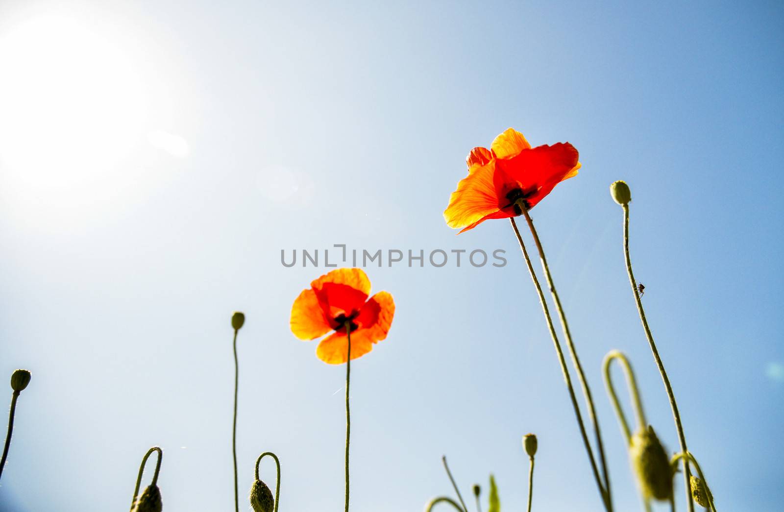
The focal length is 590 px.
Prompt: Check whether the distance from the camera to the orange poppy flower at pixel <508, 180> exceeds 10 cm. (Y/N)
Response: Y.

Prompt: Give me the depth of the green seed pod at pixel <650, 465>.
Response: 16.3 cm.

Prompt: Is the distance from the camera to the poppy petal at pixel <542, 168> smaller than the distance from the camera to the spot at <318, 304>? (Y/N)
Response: Y.

